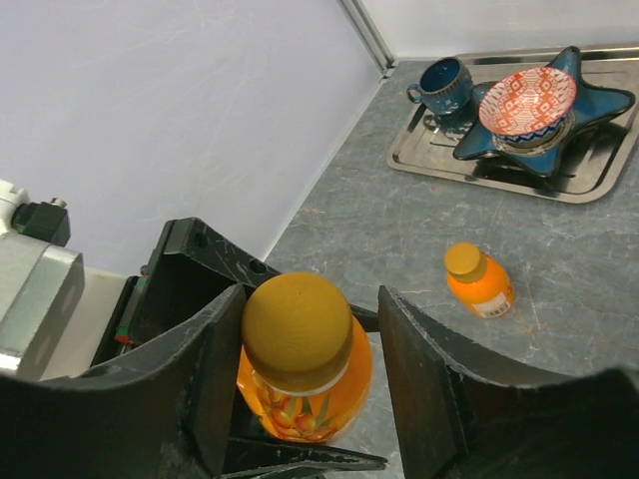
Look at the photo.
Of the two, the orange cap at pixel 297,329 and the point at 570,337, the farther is the point at 570,337.
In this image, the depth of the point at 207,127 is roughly 70 cm.
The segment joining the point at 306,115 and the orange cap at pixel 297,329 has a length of 75 cm.
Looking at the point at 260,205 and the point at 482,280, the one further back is the point at 260,205.
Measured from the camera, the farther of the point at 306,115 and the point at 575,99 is the point at 306,115.
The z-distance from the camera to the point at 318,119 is 84 cm.
